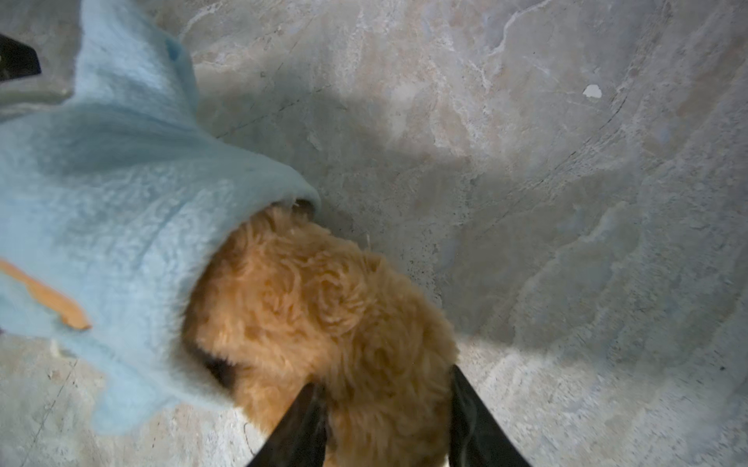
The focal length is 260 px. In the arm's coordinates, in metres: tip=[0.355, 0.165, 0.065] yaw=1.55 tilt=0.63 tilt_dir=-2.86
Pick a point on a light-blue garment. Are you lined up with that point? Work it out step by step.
Light-blue garment: at (126, 193)
Going straight down, the gripper lands at: (381, 379)
Error right in the picture ≈ -0.068 m
Error up in the picture ≈ 0.059 m
Picture right, in the arm's axes = (cos(yaw), sin(yaw)) = (cos(1.55), sin(1.55)) = (0.021, 1.000)
Picture up, in the arm's axes = (-sin(yaw), cos(yaw)) = (-1.000, 0.021)
Move = error right × picture right + error up × picture up = -0.068 × (0.021, 1.000) + 0.059 × (-1.000, 0.021) = (-0.060, -0.067) m
New position = tip + move = (0.355, 0.165) + (-0.060, -0.067) = (0.295, 0.098) m
Length of the move = √((-0.060)² + (-0.067)²) = 0.090 m
Lined up (within 0.02 m)? 0.090 ≥ 0.02, so no
